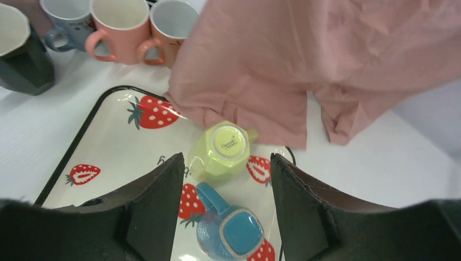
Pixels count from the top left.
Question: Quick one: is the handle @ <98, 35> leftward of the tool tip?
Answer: yes

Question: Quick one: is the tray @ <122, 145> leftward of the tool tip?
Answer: yes

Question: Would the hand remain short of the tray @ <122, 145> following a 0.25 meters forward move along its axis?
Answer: no

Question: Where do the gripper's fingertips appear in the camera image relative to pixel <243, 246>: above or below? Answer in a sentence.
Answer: The gripper's fingertips appear above pixel <243, 246> in the camera image.

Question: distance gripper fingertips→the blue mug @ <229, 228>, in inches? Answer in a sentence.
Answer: From the fingertips, the distance to the blue mug @ <229, 228> comes to 6.0 inches.

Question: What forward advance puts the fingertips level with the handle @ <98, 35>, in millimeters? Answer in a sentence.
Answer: Counting only the direction the gripper points, the handle @ <98, 35> is ahead of the jaw tips by 236 millimeters.

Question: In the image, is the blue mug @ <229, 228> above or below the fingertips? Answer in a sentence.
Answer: In the image, the blue mug @ <229, 228> is below the fingertips.

